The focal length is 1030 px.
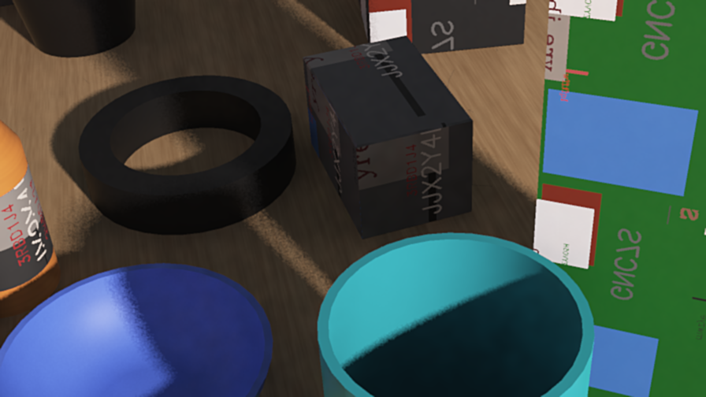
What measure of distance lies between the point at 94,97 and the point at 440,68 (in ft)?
0.656

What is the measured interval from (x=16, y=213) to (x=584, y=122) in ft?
0.842

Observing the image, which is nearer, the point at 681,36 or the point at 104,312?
the point at 681,36

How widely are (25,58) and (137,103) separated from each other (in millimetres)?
135

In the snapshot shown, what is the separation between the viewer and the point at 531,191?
1.651 ft

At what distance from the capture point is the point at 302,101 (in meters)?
0.581

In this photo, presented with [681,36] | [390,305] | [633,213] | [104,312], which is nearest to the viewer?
[681,36]

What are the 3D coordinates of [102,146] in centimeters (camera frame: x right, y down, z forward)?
(-12.4, -2.6, 51.3)

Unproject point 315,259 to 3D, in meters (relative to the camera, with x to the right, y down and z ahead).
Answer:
(-0.017, 0.028, 0.473)

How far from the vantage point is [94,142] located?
51.6 cm

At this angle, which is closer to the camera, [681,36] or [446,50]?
[681,36]

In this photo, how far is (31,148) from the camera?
558 mm

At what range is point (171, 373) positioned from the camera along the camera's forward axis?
416 millimetres

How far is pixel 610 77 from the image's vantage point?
0.263m

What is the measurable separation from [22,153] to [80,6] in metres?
0.203

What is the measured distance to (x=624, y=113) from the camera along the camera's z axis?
268 millimetres

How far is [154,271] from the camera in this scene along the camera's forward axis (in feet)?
1.396
